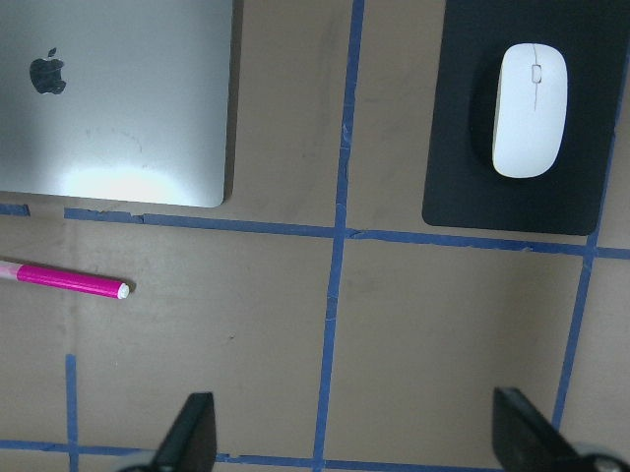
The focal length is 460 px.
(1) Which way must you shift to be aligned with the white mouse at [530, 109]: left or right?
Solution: right
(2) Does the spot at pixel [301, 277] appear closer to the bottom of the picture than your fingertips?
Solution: no
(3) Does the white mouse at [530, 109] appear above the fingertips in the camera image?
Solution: yes
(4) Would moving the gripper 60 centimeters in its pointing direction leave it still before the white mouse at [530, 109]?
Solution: no
